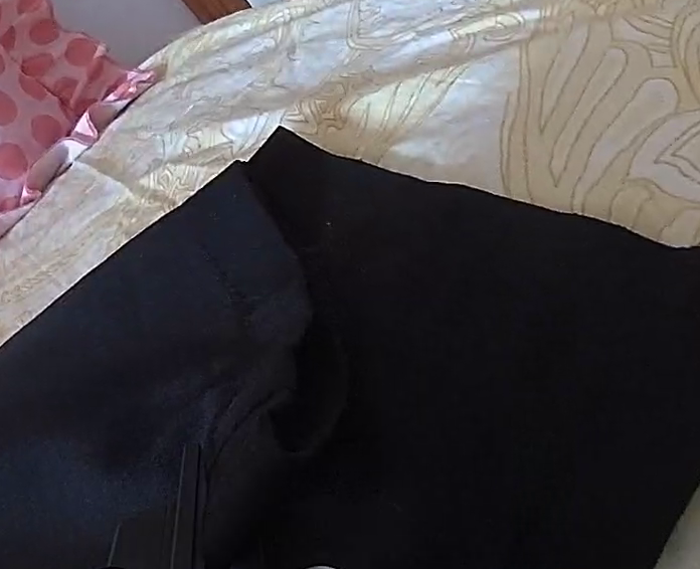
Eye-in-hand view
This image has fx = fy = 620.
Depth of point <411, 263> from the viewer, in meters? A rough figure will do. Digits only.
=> 0.15
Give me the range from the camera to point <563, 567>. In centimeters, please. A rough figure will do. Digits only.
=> 9
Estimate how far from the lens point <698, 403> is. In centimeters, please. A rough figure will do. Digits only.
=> 9
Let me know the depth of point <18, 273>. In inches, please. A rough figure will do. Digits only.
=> 12
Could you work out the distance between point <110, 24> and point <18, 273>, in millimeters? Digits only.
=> 396
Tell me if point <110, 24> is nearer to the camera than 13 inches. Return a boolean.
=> False
